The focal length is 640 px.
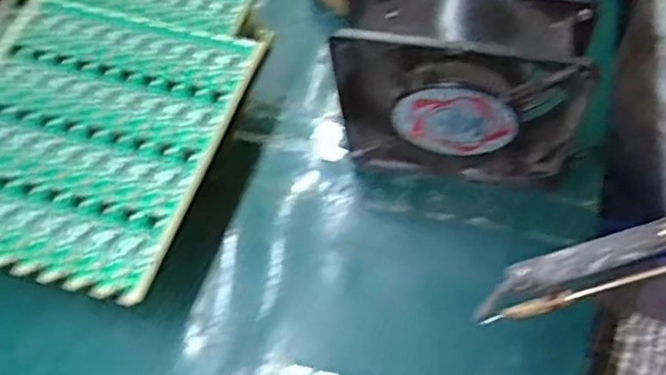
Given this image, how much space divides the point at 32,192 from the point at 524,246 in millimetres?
254

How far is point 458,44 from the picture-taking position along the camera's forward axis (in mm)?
263

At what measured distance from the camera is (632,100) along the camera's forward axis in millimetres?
844

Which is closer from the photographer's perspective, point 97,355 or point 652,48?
point 97,355

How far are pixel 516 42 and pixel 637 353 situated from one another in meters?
0.267

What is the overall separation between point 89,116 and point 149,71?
3.9 cm

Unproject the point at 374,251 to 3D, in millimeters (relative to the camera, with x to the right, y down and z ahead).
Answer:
(24, 35, 352)

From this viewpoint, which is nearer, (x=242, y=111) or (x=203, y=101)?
(x=203, y=101)

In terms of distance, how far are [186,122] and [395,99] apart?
11.5 cm

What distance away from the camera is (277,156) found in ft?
1.260

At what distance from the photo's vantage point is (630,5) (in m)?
0.747

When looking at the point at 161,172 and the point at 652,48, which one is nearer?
the point at 161,172

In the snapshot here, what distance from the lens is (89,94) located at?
36.4 centimetres

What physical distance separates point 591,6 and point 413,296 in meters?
0.173

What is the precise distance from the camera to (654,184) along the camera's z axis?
0.883 meters

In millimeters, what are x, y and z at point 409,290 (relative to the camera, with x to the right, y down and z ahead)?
(41, 54, 343)

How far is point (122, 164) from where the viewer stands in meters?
0.344

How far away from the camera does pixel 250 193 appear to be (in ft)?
1.232

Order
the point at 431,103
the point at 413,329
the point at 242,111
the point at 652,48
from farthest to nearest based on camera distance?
the point at 652,48 → the point at 242,111 → the point at 413,329 → the point at 431,103

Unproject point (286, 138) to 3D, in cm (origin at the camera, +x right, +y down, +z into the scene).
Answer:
(-2.6, -3.0, 38.8)

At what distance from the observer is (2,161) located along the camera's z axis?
351mm

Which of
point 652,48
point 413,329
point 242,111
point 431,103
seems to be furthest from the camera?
point 652,48

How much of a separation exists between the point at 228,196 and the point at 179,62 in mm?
80
